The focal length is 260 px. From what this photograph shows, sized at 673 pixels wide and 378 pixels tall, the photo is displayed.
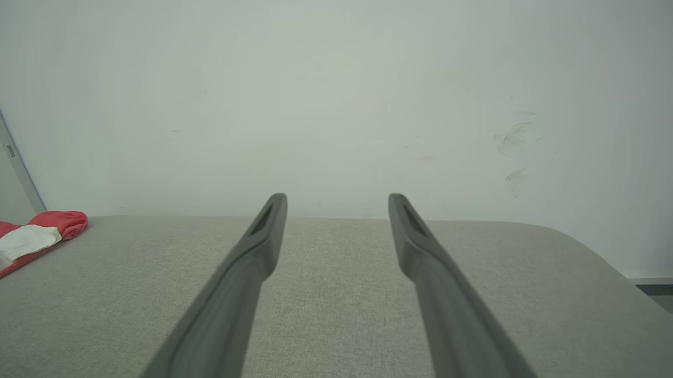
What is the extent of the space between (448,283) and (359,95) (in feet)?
1.88

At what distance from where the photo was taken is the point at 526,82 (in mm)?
533

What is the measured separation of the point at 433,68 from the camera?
1.804ft

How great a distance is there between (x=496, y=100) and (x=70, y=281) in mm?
827

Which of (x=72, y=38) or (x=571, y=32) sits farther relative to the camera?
(x=72, y=38)

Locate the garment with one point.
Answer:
(37, 236)

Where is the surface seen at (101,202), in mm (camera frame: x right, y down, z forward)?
(-765, 56, 813)

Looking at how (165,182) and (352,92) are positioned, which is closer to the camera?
(352,92)

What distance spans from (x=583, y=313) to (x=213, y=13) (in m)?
0.82

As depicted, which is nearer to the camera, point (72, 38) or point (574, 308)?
point (574, 308)

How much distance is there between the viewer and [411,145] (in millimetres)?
613

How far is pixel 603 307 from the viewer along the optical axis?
0.27 m

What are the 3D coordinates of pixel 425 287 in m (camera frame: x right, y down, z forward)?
(0.026, 0.029, 0.073)

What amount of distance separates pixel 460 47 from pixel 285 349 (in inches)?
24.24

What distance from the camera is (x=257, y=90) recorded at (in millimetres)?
618

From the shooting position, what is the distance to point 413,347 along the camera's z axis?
0.24m

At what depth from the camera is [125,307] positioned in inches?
11.67

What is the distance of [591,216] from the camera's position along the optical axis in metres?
0.61
